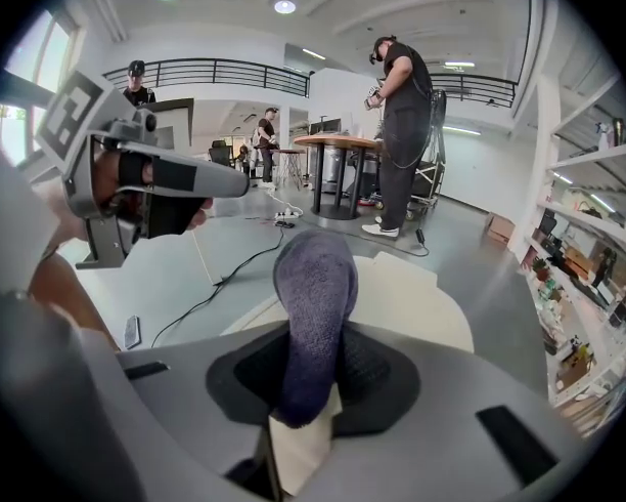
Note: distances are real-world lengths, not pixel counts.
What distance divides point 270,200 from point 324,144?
1076 mm

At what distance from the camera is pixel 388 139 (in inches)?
32.52

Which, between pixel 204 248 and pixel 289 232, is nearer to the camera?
pixel 204 248

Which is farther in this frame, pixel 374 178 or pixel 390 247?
pixel 374 178

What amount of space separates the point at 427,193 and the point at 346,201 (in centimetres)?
126.5

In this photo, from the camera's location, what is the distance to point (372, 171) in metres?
1.807

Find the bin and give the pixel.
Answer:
[417,295]

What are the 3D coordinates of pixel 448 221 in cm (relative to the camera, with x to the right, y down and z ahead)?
(195.7, -40.2, 177.1)

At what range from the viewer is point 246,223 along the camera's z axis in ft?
4.294

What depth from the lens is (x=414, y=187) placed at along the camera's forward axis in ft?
6.604

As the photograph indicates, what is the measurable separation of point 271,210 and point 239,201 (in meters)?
0.694

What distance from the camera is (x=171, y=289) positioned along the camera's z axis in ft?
1.943

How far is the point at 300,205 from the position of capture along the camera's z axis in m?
1.849

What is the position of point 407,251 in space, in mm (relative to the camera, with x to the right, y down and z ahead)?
(702, 8, 1038)

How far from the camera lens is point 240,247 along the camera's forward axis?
0.978 meters

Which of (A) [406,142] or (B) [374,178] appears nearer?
(A) [406,142]

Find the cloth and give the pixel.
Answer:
(314, 311)

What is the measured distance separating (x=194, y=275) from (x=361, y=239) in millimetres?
1136

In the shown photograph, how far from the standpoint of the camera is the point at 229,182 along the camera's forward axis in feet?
0.361
